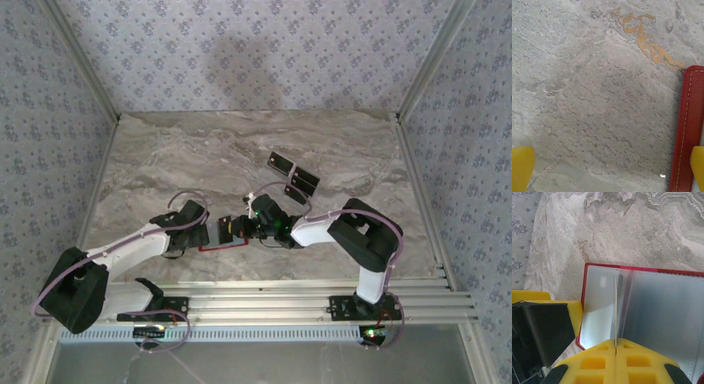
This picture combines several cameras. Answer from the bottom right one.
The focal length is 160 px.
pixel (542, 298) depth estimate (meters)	0.25
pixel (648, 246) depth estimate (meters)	0.13
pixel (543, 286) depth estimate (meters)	0.34
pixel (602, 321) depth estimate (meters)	0.16
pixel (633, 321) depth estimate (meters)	0.13
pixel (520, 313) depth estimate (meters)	0.13
